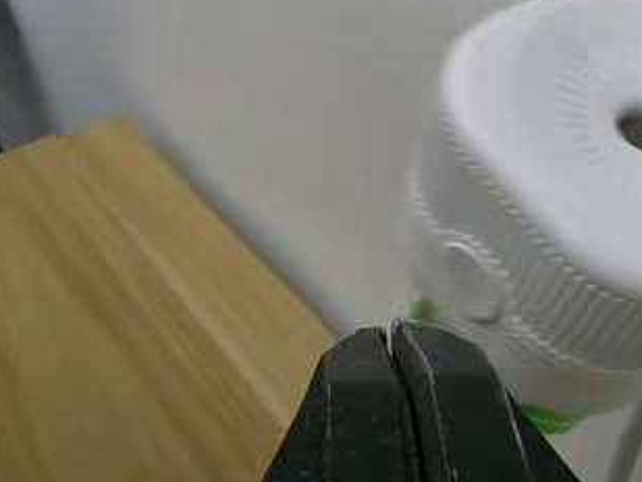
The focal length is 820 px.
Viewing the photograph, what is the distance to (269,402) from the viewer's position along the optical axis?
1.348 feet

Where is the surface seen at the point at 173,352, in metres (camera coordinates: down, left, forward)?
(0.060, 0.080, 0.437)

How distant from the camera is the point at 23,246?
0.51 metres

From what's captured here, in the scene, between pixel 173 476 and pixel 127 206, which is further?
pixel 127 206

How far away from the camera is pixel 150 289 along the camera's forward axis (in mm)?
476

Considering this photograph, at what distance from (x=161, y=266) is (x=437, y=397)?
431mm

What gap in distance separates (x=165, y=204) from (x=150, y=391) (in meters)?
0.16

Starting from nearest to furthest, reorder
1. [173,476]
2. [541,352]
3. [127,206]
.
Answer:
1. [541,352]
2. [173,476]
3. [127,206]

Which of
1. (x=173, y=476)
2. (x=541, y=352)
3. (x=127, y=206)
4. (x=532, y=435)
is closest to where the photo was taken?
(x=532, y=435)

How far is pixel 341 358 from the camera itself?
8.3cm

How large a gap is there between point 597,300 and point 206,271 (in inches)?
15.83

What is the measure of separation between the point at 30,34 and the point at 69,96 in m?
0.09

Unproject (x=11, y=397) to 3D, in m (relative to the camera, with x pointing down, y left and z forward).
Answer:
(0.081, 0.160, 0.415)

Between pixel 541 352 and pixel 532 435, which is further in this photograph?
pixel 541 352

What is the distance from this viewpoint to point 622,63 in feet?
0.40

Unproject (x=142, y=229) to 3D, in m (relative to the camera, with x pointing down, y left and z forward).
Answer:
(-0.007, 0.115, 0.520)

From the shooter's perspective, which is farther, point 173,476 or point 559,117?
point 173,476

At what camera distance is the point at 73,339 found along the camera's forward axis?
17.53 inches

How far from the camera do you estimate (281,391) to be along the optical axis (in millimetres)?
416

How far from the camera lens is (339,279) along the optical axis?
18.10 inches

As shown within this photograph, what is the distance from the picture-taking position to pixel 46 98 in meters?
0.89

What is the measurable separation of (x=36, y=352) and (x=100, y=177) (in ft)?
0.54

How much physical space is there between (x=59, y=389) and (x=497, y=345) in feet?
1.15
